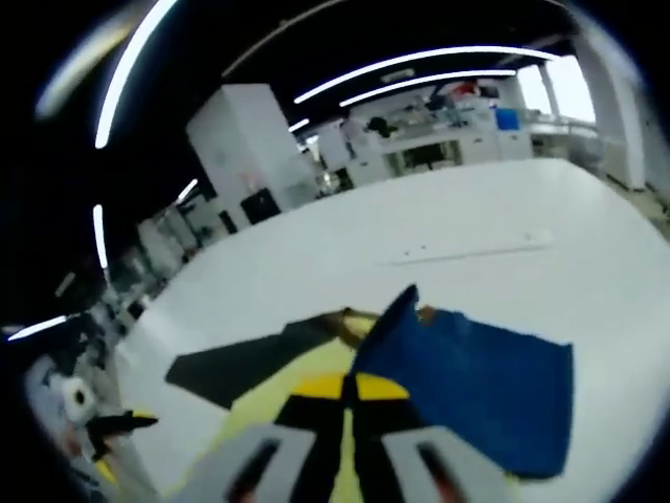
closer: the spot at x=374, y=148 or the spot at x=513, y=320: the spot at x=513, y=320
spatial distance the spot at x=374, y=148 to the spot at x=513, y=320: 2.29 meters
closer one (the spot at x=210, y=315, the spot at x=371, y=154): the spot at x=210, y=315
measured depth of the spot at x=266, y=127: 2.34 meters
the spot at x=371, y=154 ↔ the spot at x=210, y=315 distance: 2.07 meters
